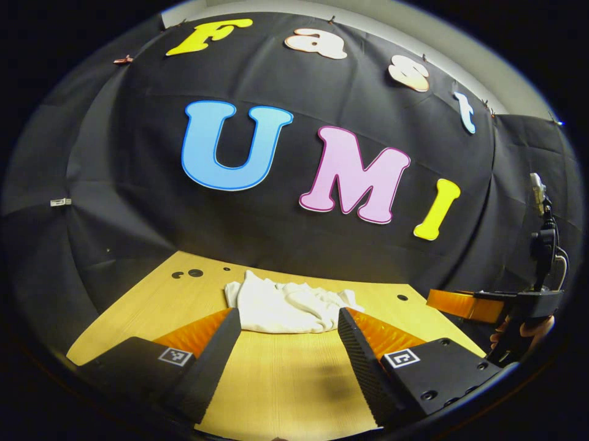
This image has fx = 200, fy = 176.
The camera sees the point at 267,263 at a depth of 72.2 centimetres.
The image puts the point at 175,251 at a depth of 69.1 centimetres.
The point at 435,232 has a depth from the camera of 66.1 centimetres.
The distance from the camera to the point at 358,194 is 61.8 centimetres.
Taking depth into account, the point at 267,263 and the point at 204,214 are 30.8 centimetres apart.
